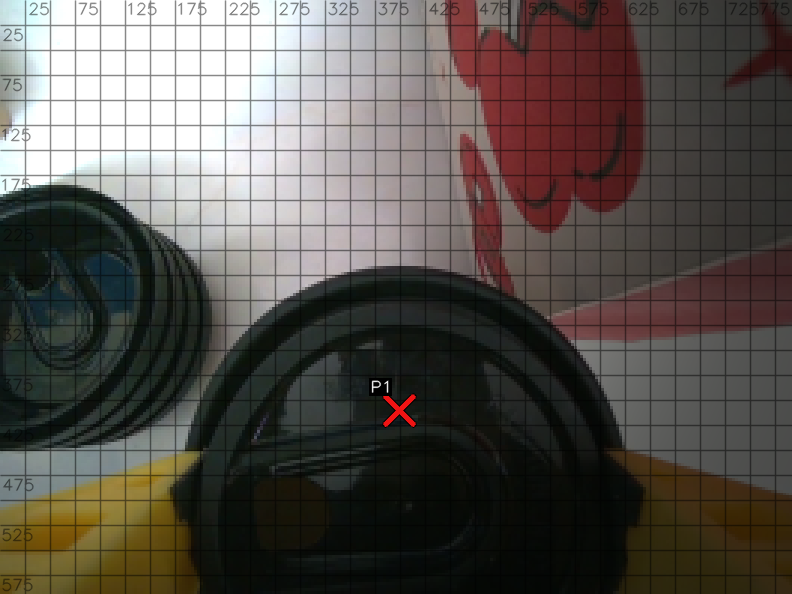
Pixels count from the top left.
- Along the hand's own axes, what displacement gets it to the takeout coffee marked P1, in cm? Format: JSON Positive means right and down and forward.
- {"right_cm": -0.1, "down_cm": -1.7, "forward_cm": -0.1}
